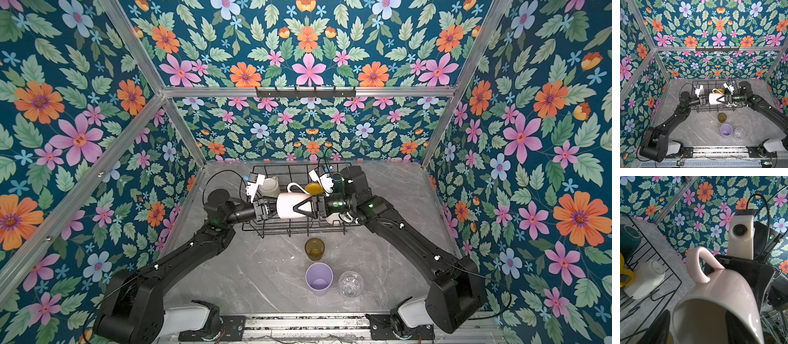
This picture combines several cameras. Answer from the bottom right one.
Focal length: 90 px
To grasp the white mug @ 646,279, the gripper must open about 76 mm.
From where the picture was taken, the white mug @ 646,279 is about 265 mm away.
